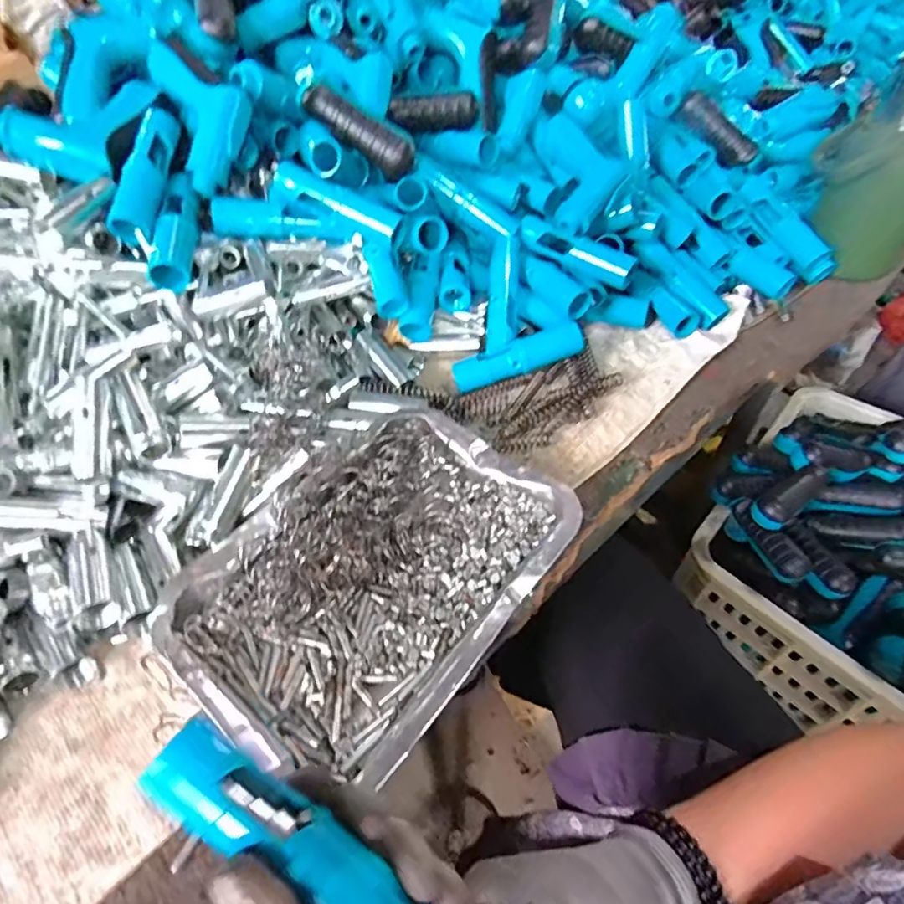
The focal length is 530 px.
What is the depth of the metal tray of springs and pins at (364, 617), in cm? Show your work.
Endpoints: (484, 440), (234, 745)
Real span ≈ 26.7 cm
Span in pixels = √((484 − 234)² + (745 − 440)²) = 394 px
Distance from the camera = focal length × real span ÷ span in pixels = 530 × 26.7 ÷ 394 = 35.9 cm
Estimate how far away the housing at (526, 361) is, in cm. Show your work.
Endpoints: (453, 378), (584, 336)
Real span ≈ 12.5 cm
Span in pixels = √((584 − 453)² + (378 − 336)²) = 138 px
Distance from the camera = focal length × real span ÷ span in pixels = 530 × 12.5 ÷ 138 = 48.0 cm
